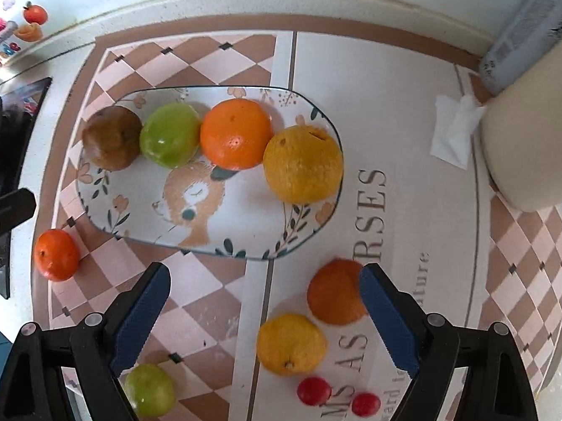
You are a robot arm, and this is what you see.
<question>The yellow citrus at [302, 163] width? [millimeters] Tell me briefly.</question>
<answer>Measured across, the yellow citrus at [302, 163] comes to 59 mm.</answer>
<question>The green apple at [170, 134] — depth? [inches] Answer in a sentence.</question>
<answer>The green apple at [170, 134] has a depth from the camera of 8.1 in.</answer>
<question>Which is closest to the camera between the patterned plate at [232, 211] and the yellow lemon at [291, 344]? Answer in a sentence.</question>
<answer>In the depth comparison of the patterned plate at [232, 211] and the yellow lemon at [291, 344], the closer one is the yellow lemon.</answer>
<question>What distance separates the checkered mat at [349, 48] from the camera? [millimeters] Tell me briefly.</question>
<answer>The depth of the checkered mat at [349, 48] is 265 mm.</answer>
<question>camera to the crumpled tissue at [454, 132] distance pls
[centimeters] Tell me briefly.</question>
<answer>The depth of the crumpled tissue at [454, 132] is 21.6 cm.</answer>
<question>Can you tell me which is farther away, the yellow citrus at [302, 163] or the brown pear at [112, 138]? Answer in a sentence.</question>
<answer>Out of the yellow citrus at [302, 163] and the brown pear at [112, 138], the one further from the camera is the brown pear.</answer>
